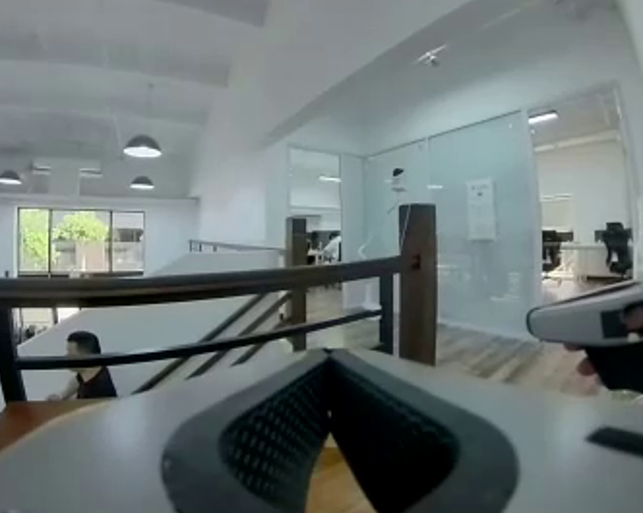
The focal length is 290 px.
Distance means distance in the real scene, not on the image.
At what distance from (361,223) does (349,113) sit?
1875 mm

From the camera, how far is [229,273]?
95.0 centimetres

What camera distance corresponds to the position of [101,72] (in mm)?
3356

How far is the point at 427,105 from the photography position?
3.572 m

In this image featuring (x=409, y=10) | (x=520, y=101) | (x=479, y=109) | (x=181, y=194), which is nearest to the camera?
(x=409, y=10)

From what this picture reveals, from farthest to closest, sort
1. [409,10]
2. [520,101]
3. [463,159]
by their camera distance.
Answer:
[463,159] → [520,101] → [409,10]

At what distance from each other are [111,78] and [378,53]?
4616 millimetres

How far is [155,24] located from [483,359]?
5.565 meters

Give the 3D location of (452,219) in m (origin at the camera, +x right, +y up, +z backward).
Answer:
(1.718, 0.449, -3.614)

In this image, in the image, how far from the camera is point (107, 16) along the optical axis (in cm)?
242.7

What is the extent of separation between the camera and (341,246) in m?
4.730

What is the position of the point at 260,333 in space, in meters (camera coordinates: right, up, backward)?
(-0.218, -0.282, -1.046)

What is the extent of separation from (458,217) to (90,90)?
6268 millimetres

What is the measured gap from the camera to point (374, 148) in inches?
180.62

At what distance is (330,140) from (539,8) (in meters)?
3.385

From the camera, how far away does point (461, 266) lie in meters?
3.569

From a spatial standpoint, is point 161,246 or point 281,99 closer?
point 281,99

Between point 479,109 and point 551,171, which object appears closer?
point 479,109

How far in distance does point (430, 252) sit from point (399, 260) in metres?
0.239

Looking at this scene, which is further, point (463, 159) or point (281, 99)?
point (463, 159)

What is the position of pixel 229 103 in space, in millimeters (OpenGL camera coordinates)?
(-1542, 2485, -4249)

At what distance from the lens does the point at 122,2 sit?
7.496 feet

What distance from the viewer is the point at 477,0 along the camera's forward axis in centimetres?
95.4
